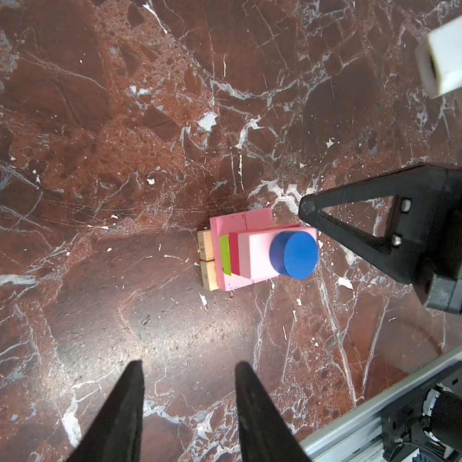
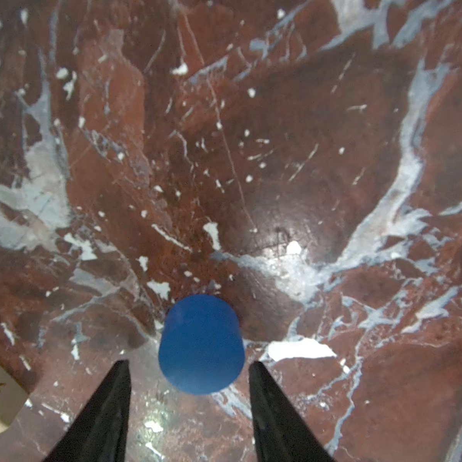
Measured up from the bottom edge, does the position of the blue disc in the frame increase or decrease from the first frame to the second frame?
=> Decrease.
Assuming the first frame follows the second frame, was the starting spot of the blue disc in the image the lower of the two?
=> Yes.
